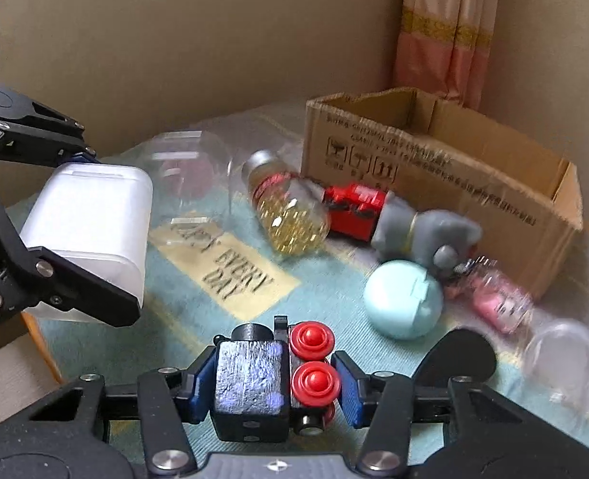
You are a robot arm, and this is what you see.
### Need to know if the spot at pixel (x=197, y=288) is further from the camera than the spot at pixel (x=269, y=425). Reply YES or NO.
YES

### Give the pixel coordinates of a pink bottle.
(x=496, y=299)

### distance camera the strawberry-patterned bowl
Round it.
No strawberry-patterned bowl in view, so I can't say.

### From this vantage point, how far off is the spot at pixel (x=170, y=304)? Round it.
Roughly 21 centimetres

